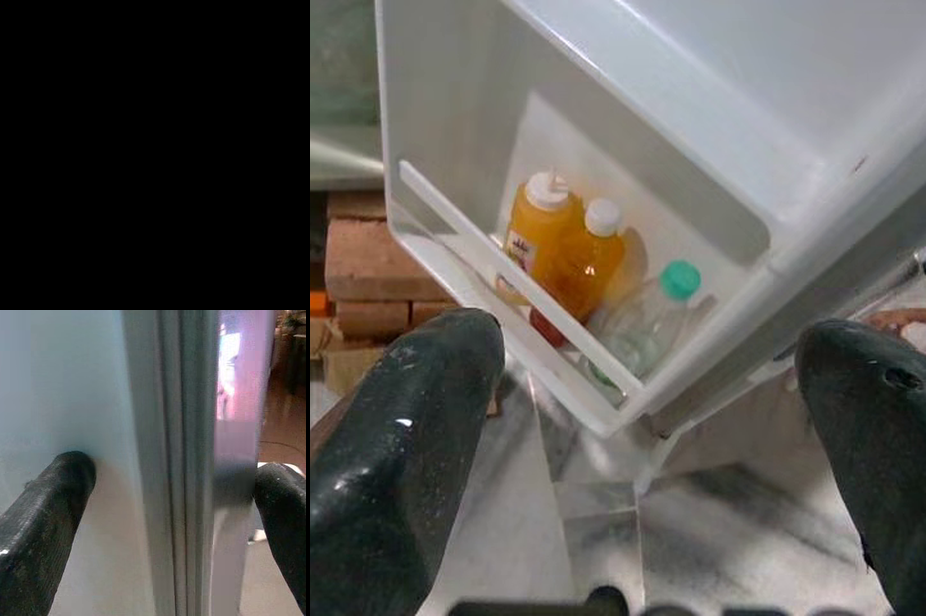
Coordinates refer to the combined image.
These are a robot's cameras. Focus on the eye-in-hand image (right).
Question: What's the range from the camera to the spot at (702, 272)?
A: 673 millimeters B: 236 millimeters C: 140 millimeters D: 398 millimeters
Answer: D: 398 millimeters

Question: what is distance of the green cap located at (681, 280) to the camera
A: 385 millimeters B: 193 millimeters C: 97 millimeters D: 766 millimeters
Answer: A: 385 millimeters

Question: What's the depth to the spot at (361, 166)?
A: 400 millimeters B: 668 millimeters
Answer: B: 668 millimeters

